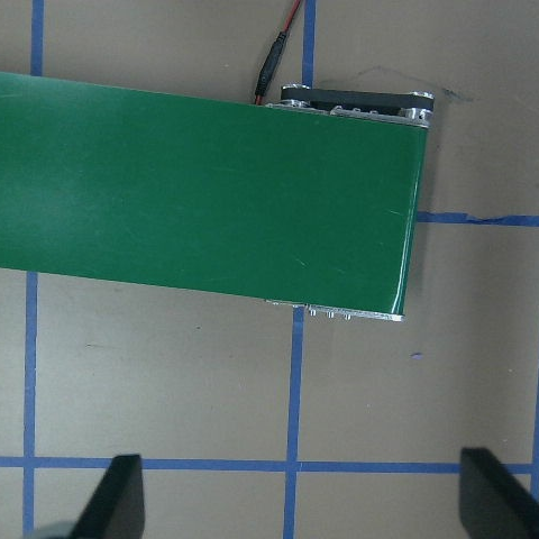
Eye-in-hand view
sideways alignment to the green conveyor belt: Left 9.3 cm
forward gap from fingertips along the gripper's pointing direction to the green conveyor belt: 25.7 cm
